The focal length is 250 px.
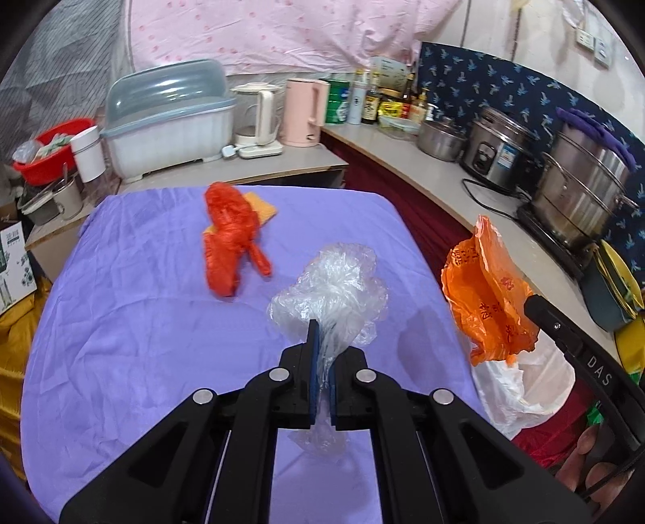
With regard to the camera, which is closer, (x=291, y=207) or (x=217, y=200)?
(x=217, y=200)

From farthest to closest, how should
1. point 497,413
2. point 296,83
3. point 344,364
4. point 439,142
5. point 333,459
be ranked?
point 439,142 → point 296,83 → point 497,413 → point 333,459 → point 344,364

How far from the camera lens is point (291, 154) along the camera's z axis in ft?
2.410

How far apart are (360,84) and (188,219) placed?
84.9 centimetres

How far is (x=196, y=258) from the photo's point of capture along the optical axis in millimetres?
343

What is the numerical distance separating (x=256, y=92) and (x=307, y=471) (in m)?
0.814

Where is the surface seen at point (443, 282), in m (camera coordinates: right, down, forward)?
(0.102, 0.018, 0.193)

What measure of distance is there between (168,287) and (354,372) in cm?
31.5

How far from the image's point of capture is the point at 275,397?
69 mm

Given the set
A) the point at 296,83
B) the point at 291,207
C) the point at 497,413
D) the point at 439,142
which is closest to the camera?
the point at 497,413

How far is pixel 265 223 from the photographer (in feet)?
1.397

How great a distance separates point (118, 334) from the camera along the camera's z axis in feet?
0.746

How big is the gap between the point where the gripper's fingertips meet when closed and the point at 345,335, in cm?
2.7

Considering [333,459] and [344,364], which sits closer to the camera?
[344,364]

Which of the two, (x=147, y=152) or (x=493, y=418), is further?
(x=147, y=152)

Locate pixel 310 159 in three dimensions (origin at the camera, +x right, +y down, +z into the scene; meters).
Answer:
(-0.040, -0.321, 0.731)

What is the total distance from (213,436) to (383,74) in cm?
130.9

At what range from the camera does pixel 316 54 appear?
72.8 centimetres

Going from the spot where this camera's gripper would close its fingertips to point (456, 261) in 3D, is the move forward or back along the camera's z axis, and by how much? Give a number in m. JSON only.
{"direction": "forward", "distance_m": 0.057}

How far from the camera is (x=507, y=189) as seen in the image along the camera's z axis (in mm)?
661

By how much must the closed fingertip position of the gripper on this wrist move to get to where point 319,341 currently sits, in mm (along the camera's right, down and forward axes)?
(-1, 0, -27)

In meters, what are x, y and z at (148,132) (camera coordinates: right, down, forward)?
(-0.448, -0.331, 0.456)

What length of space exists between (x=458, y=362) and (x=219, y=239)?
0.363 meters

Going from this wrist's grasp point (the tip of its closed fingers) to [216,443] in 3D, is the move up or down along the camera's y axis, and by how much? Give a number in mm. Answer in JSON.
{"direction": "down", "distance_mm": 20}

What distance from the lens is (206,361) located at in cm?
24.0

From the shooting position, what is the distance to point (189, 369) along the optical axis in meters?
0.229

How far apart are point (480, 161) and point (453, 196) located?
0.860 feet
